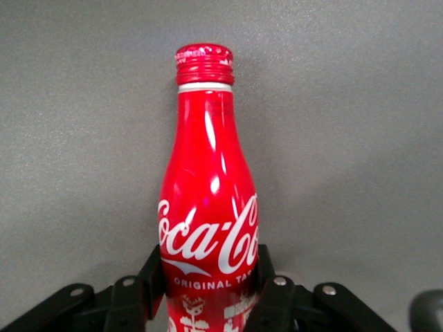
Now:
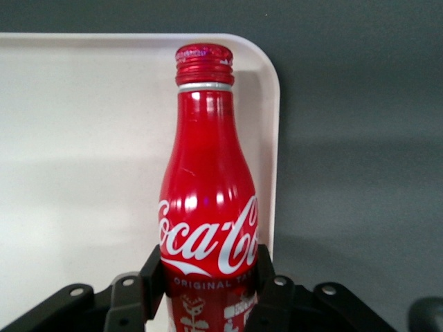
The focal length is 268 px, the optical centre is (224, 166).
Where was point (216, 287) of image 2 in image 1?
moved
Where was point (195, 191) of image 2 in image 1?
moved
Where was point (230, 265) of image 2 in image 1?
moved
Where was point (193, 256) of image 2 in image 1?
moved
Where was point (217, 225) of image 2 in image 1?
moved
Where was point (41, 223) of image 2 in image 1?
out of view
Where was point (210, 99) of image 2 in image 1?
moved
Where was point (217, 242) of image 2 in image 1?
moved
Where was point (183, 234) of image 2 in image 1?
moved
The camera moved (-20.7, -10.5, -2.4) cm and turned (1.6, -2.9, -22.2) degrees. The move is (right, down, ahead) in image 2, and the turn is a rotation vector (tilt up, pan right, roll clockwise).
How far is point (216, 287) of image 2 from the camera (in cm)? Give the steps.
Same point in image 1: it moved, so can't triangulate
Depth by eye ≈ 11.4 cm
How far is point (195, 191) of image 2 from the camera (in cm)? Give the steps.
Same point in image 1: it moved, so can't triangulate
Depth by eye ≈ 11.1 cm
